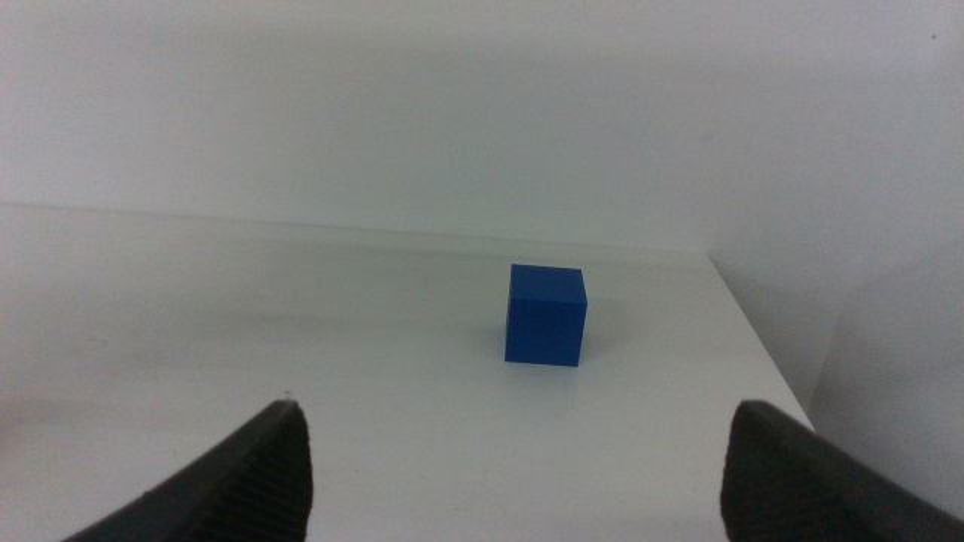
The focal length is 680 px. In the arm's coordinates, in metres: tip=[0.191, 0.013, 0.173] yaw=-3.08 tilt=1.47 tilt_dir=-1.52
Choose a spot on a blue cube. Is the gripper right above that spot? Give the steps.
Blue cube: at (546, 315)
Going straight down, the gripper lands: below the picture
Offset right in the picture ≈ 0.047 m
Offset up in the picture ≈ 0.291 m
Picture right, in the arm's axes = (cos(yaw), sin(yaw)) = (cos(-3.08), sin(-3.08)) = (-0.998, -0.062)
Picture up, in the arm's axes = (-sin(yaw), cos(yaw)) = (0.062, -0.998)
Move = offset right · picture right + offset up · picture up = 0.047 · (-0.998, -0.062) + 0.291 · (0.062, -0.998) = (-0.029, -0.293) m
Target = tip + move = (0.191, 0.013) + (-0.029, -0.293) = (0.162, -0.280) m
Length of the move = √((-0.029)² + (-0.293)²) = 0.294 m
Lined up (within 0.02 m)? 0.294 ≥ 0.02, so no
